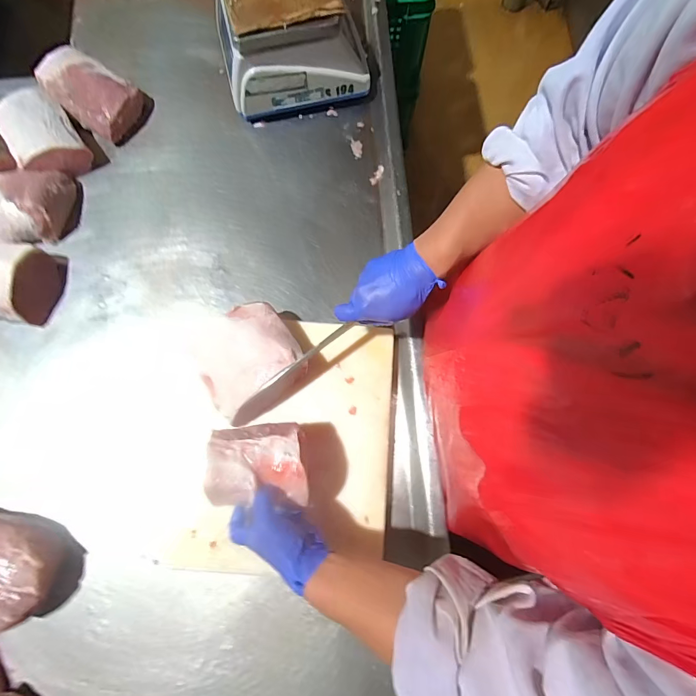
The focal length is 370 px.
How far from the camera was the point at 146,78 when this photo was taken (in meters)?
0.745

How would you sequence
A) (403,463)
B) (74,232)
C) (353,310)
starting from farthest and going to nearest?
(74,232) > (403,463) > (353,310)

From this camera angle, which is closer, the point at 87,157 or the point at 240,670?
the point at 240,670

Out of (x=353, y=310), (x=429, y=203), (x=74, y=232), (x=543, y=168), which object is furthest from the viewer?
(x=429, y=203)

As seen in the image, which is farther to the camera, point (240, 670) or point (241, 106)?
point (241, 106)

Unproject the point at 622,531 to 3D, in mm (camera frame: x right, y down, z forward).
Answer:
(137, 92, 185)

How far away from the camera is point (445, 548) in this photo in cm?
53.2

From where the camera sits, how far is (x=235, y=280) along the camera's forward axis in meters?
0.648

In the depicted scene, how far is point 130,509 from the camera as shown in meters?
0.561

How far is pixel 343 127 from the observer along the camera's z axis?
2.377 ft

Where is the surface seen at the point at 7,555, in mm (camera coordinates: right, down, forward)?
(-462, 281, 503)

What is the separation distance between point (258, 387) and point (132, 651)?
0.418 metres

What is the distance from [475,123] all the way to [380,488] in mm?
2023

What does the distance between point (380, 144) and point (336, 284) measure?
1.034 ft

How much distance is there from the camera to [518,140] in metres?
0.387

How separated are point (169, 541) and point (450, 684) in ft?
1.362

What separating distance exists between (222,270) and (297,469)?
0.383 metres

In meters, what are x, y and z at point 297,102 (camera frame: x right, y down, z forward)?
(-0.096, -0.465, 0.702)

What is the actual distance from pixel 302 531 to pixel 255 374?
20.7 cm

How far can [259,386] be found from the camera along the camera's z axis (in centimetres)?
50.3

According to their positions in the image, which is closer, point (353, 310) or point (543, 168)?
point (543, 168)

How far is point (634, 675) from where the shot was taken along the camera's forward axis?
0.202 m

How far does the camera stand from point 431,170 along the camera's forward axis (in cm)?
177.6
